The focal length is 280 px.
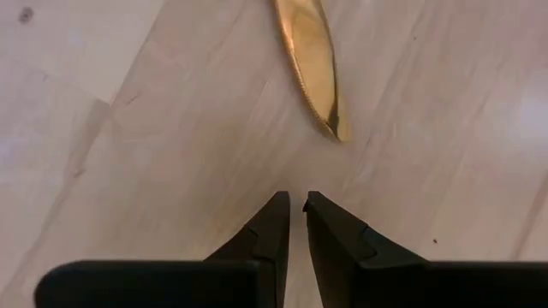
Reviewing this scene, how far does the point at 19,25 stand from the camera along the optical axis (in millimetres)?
96

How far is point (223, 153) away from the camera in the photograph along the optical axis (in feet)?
0.36

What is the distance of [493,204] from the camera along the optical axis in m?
0.13

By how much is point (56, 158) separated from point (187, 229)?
0.05 meters

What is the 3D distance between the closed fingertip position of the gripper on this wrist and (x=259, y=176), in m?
0.02

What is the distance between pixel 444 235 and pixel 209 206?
0.11 m

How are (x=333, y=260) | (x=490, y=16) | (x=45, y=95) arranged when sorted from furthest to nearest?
1. (x=490, y=16)
2. (x=45, y=95)
3. (x=333, y=260)

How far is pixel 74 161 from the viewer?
101mm

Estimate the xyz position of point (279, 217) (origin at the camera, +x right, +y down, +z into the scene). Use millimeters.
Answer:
(1, 17, 79)

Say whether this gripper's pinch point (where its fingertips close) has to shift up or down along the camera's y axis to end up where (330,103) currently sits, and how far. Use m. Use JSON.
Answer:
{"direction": "up", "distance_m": 0.039}

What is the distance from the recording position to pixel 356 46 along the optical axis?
113 millimetres

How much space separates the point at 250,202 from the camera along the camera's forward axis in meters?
0.11

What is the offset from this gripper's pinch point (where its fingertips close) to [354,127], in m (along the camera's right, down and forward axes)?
(0.023, -0.031, 0.007)

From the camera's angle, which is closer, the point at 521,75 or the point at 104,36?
the point at 104,36

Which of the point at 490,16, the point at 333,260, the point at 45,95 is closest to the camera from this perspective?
the point at 333,260

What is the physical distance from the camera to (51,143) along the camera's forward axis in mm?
100

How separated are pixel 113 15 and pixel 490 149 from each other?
16.7cm

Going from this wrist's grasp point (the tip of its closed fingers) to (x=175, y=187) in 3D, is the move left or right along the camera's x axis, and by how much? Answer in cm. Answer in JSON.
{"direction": "left", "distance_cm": 4.9}

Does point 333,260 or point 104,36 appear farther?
point 104,36

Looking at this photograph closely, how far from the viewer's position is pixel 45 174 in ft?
0.33

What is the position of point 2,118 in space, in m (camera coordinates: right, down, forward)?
(-0.097, -0.013, 0.097)

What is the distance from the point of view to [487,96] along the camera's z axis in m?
0.12

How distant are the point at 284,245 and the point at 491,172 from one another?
0.372ft

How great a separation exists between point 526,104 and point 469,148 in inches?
1.37

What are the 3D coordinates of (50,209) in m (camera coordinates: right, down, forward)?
(-0.084, 0.020, 0.102)

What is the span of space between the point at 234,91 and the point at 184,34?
0.091 ft
